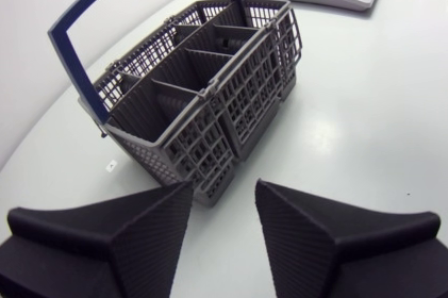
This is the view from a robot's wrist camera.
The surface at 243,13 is 0.10 m above the table.
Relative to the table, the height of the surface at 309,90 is 0.00 m.
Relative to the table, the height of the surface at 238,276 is 0.00 m.
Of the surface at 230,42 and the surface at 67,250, the surface at 230,42 is lower.
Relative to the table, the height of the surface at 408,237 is 0.17 m.
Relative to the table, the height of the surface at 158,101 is 0.09 m.
